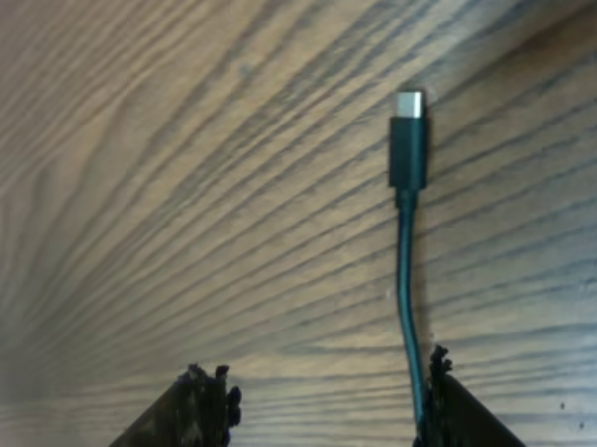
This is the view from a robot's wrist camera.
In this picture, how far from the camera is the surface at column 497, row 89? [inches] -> 5.2 in
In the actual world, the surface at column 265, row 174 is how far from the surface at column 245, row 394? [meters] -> 0.115 m
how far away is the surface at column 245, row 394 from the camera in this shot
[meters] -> 0.247 m
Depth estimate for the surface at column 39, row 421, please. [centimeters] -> 40.5 cm
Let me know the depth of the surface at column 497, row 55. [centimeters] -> 12.9 cm
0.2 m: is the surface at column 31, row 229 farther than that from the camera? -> yes
